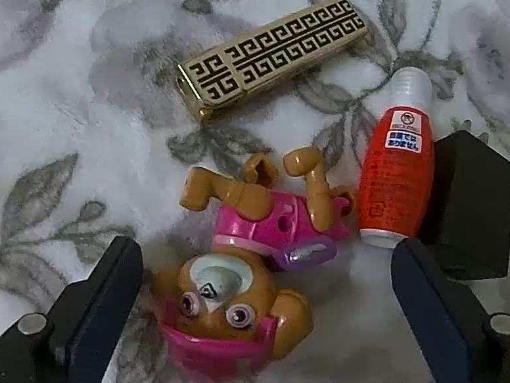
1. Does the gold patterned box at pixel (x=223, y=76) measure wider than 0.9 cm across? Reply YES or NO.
YES
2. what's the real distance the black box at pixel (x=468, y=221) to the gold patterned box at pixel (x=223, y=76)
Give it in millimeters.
103 mm
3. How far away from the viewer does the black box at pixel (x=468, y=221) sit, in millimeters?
133 mm
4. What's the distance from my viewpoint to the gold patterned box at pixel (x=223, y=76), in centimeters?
13.5 cm
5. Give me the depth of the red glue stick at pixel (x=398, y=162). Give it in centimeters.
14.2 cm
